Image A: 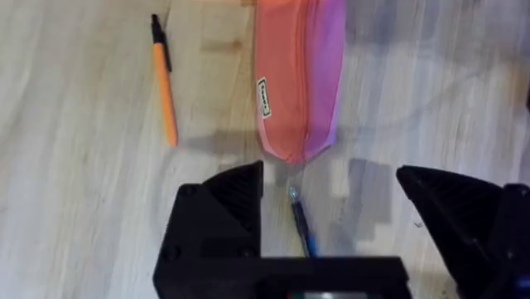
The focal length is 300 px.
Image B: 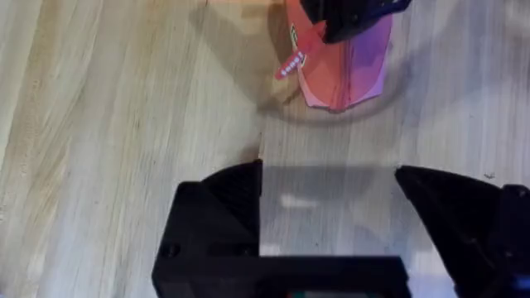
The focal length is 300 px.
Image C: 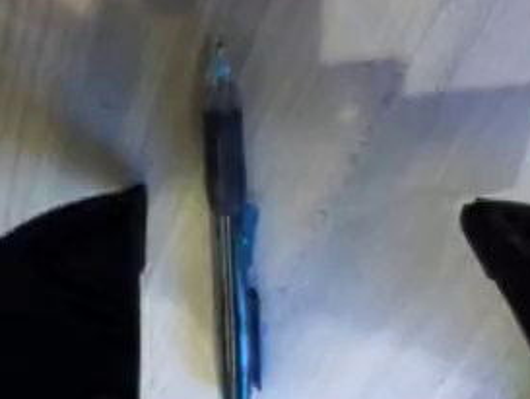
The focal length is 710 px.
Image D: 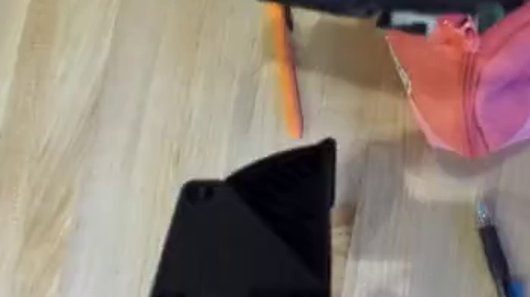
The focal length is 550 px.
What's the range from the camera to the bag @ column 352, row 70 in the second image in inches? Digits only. 10.1
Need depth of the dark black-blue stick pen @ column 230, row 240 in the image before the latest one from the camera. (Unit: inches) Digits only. 8.5
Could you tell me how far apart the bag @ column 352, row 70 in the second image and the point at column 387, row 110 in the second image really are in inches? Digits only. 2.9
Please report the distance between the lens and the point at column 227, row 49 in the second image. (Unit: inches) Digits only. 13.6
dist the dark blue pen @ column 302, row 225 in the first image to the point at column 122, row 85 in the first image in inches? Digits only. 9.8
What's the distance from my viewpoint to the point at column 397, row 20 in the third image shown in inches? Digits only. 7.9
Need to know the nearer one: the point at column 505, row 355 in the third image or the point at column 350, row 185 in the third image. point at column 350, row 185 in the third image
